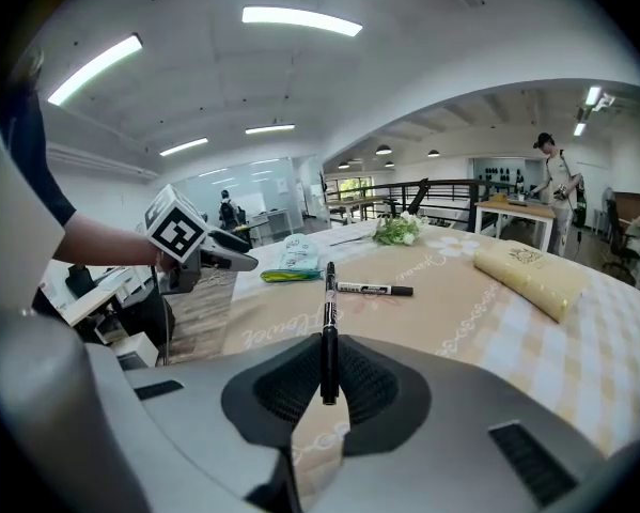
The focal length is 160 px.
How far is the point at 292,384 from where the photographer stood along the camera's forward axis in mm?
73

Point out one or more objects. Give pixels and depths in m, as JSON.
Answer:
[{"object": "black marker", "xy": [375, 290], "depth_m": 0.276}, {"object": "light-blue pencil pouch", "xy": [287, 260], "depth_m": 0.428}]

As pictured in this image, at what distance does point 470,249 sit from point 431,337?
36.6 centimetres

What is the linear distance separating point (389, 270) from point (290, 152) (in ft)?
18.098

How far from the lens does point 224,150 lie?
3747 mm

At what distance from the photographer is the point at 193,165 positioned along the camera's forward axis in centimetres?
356.8

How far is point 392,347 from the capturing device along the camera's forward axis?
0.078 metres

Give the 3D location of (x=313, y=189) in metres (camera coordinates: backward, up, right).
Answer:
(-5.568, 2.401, -0.244)

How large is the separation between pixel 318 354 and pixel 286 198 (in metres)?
5.457

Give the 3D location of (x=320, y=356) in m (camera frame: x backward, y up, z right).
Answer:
(-0.099, -0.067, -0.001)

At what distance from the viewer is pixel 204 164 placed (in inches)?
145.25

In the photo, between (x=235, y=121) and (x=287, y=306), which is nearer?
(x=287, y=306)

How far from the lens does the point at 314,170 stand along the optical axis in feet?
17.471

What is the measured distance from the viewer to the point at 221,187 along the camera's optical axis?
409.2 centimetres

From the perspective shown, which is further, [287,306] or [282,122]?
[282,122]

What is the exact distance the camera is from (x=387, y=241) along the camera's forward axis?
0.504 m

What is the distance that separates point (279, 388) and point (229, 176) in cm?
539.7

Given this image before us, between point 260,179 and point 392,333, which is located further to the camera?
point 260,179
